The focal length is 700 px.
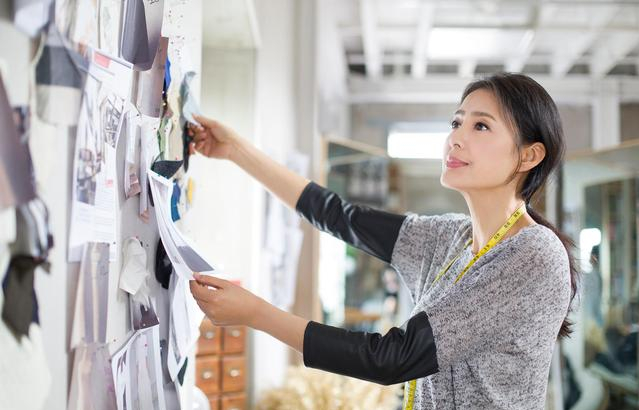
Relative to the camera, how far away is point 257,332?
3174 millimetres

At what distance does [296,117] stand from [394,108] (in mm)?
4898

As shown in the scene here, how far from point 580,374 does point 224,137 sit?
3939 mm

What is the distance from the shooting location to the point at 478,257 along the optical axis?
1354mm

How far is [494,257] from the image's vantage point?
4.18ft

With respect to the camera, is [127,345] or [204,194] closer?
[127,345]

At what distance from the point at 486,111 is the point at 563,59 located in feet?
20.9

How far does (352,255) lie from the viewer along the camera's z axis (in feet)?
17.2

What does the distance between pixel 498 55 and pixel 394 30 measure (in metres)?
1.29

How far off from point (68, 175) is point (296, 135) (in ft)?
12.1

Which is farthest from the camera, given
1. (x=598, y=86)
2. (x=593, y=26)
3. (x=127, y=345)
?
(x=598, y=86)

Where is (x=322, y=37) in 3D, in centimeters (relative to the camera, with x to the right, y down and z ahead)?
(2, -118, 496)

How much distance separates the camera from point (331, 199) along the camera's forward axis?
5.54ft

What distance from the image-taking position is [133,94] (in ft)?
3.19

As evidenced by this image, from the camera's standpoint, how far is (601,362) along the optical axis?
467cm

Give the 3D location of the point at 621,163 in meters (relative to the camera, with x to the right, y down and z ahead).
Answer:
(2.02, -0.28, 4.70)

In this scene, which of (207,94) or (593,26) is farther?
(593,26)

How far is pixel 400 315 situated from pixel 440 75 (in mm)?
3602

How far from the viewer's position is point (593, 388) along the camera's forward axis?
4.70m

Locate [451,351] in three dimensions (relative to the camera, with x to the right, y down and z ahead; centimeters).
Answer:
(23, 25, 121)

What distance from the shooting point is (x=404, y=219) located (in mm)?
1633

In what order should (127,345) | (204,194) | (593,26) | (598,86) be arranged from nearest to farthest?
(127,345) → (204,194) → (593,26) → (598,86)
